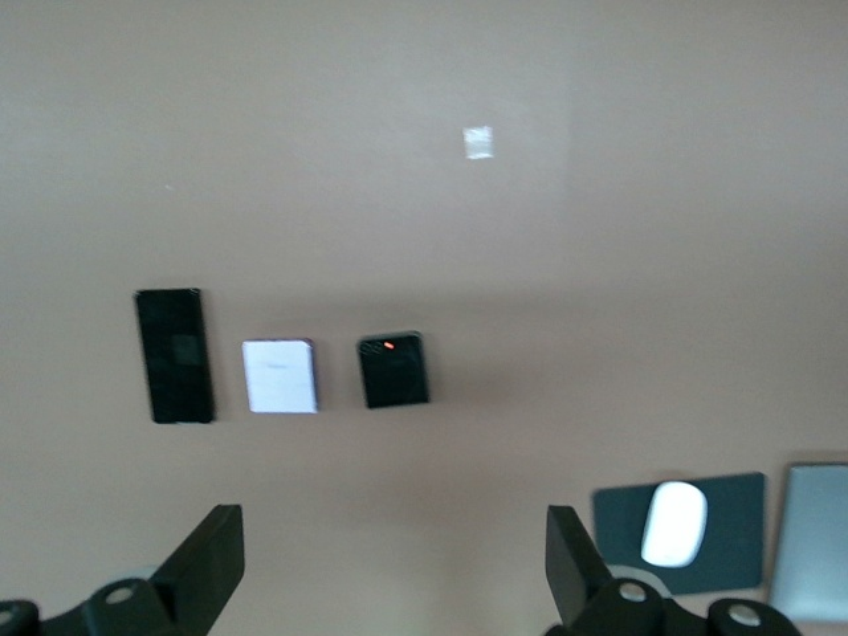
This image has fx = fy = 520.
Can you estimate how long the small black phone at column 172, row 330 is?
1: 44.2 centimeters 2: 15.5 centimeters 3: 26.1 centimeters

2

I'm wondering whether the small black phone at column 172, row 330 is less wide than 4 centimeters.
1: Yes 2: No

2

